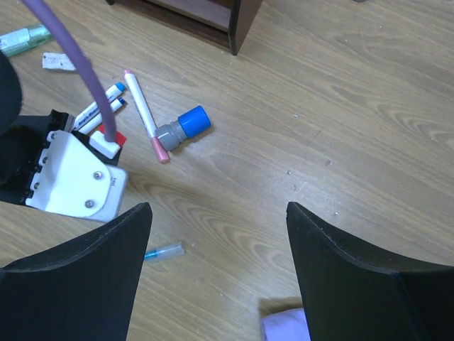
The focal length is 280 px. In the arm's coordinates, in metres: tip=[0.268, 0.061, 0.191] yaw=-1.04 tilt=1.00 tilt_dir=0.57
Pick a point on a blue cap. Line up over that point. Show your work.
Blue cap: at (194, 122)
Going straight down, the gripper lands at: (233, 207)
Error right in the picture ≈ -0.041 m
Error up in the picture ≈ 0.096 m
Picture right, in the arm's axes = (cos(yaw), sin(yaw)) = (cos(-1.04), sin(-1.04)) = (0.506, -0.862)
Picture up, in the arm's axes = (-sin(yaw), cos(yaw)) = (0.862, 0.506)
Move = error right · picture right + error up · picture up = -0.041 · (0.506, -0.862) + 0.096 · (0.862, 0.506) = (0.062, 0.084) m
Target = tip + move = (0.268, 0.061) + (0.062, 0.084) = (0.330, 0.145) m
Distance to move = √(0.062² + 0.084²) = 0.104 m
Lined up already (within 0.02 m)? 0.104 ≥ 0.02, so no
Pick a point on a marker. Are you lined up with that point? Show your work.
Marker: at (131, 81)
Going straight down, the gripper lands at: (233, 207)
Error right in the picture ≈ -0.122 m
Error up in the picture ≈ 0.155 m
Picture right, in the arm's axes = (cos(yaw), sin(yaw)) = (cos(-1.04), sin(-1.04)) = (0.506, -0.862)
Picture up, in the arm's axes = (-sin(yaw), cos(yaw)) = (0.862, 0.506)
Move = error right · picture right + error up · picture up = -0.122 · (0.506, -0.862) + 0.155 · (0.862, 0.506) = (0.072, 0.184) m
Target = tip + move = (0.268, 0.061) + (0.072, 0.184) = (0.340, 0.245) m
Distance to move = √(0.072² + 0.184²) = 0.198 m
Lined up (within 0.02 m)? 0.198 ≥ 0.02, so no
